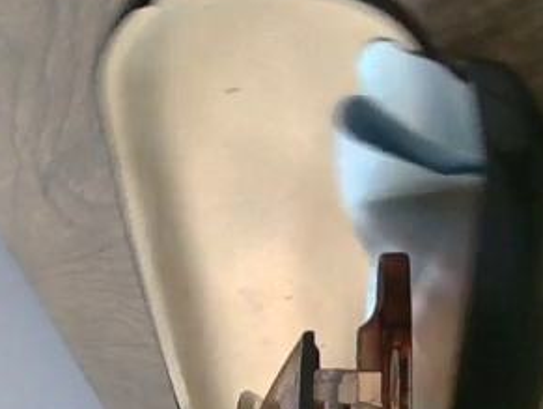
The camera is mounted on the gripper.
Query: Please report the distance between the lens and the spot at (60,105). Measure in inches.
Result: approximately 12.9 inches
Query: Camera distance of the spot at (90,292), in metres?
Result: approximately 0.457 metres
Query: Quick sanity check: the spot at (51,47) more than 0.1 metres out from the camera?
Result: yes
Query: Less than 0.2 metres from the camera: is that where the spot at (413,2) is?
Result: yes
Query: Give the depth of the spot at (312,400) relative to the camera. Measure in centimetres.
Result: approximately 8.7 centimetres
